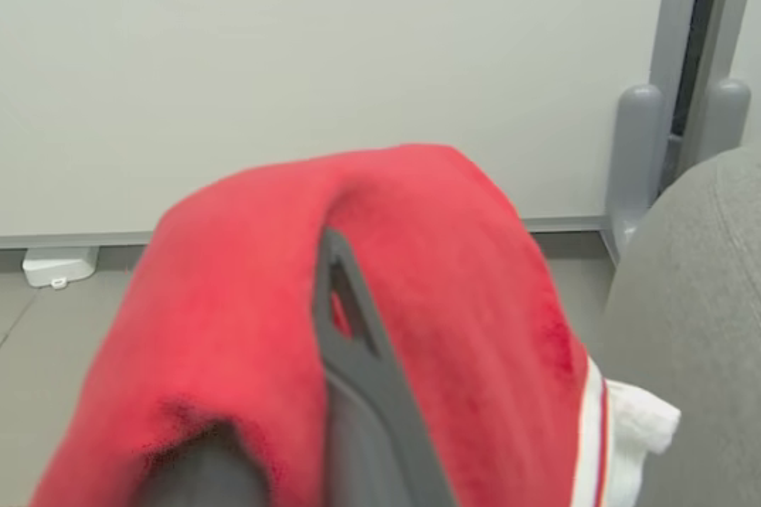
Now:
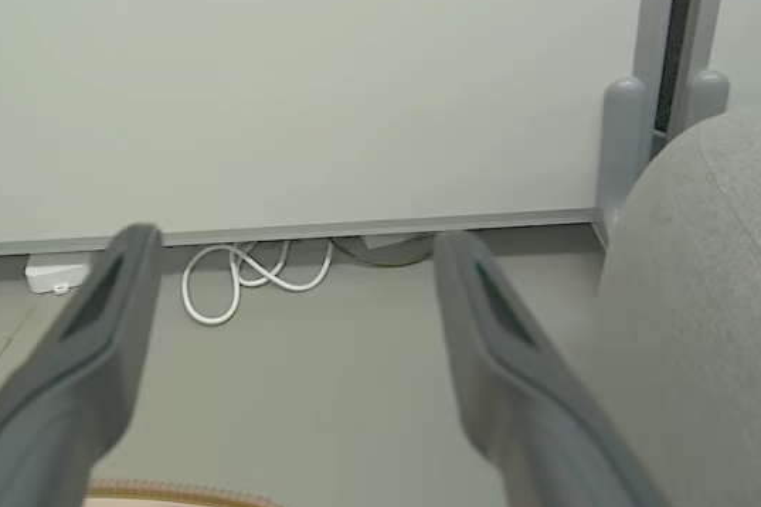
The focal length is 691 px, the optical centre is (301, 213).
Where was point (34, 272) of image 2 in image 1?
[32, 266]
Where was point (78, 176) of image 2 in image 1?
[73, 173]
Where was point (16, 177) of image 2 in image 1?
[10, 173]
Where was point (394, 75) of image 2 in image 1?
[398, 78]
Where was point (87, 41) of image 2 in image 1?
[79, 38]
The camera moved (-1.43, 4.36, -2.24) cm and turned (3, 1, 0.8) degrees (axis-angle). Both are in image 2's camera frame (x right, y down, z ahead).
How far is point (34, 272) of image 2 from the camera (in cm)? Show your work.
Same point in image 1: (32, 266)
Lens distortion: small
Without the rotation = (32, 266) rotated by (-3, -1, -0.8) degrees = (17, 307)
Shift in y = 307 - 272 = 35 px
Pixels from centre = 307 - 213 = 94 px
Depth = (focal length × move down - pixels from centre × move ahead) / shift = (691 × 4.36 - 94 × (-2.24)) / 35 = (3012.76 - (-210.56)) / 35 = 3223.32 / 35 = 92.1 cm
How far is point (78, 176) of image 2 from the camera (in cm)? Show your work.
Same point in image 1: (73, 173)
Lens distortion: small
Without the rotation = (73, 173) rotated by (-3, -1, -0.8) degrees = (60, 212)
Shift in y = 212 - 176 = 36 px
Pixels from centre = 212 - 213 = -1 px
Depth = (focal length × move down - pixels from centre × move ahead) / shift = (691 × 4.36 - (-1) × (-2.24)) / 36 = (3012.76 - 2.24) / 36 = 3010.52 / 36 = 83.6 cm
